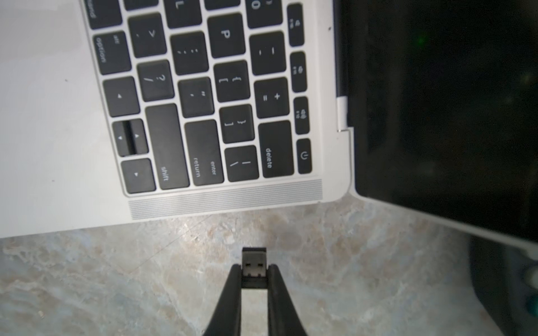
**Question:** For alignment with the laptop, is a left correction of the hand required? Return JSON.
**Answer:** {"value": true}

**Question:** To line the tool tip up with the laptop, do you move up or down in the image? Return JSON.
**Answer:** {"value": "up"}

